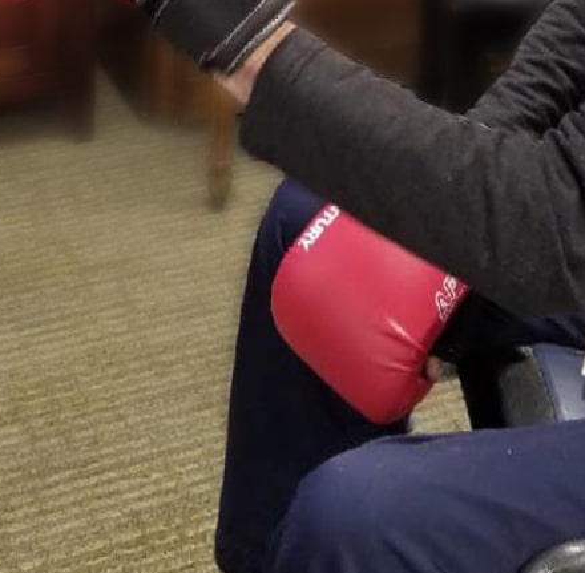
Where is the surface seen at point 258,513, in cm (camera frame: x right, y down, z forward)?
(-3, 20, 148)

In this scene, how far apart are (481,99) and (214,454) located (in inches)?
29.9

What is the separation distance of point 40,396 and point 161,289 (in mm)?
318

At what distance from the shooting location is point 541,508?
3.66 feet

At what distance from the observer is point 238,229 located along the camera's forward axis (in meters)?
2.54

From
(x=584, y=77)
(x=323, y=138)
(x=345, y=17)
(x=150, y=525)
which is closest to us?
(x=323, y=138)

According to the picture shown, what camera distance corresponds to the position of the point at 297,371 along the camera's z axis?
142 centimetres

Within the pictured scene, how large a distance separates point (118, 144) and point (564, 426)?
171 cm

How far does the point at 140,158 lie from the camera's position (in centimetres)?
275

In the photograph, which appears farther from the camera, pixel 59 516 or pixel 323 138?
pixel 59 516

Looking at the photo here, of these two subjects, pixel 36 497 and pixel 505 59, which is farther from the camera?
pixel 505 59

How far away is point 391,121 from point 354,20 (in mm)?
1921

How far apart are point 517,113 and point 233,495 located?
17.0 inches

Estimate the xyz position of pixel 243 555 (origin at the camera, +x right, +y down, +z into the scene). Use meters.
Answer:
(-0.04, 0.24, 1.51)

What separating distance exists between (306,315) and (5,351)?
3.16ft

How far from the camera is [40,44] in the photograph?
269cm

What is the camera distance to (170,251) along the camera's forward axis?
97.2 inches

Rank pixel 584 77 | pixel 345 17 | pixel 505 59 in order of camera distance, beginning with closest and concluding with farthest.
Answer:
1. pixel 584 77
2. pixel 505 59
3. pixel 345 17

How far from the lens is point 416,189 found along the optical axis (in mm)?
1007

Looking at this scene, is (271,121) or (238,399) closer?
(271,121)

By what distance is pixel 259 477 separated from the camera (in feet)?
4.81

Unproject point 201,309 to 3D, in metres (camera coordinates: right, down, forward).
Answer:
(-0.13, 0.03, 2.32)

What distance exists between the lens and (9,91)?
2701mm
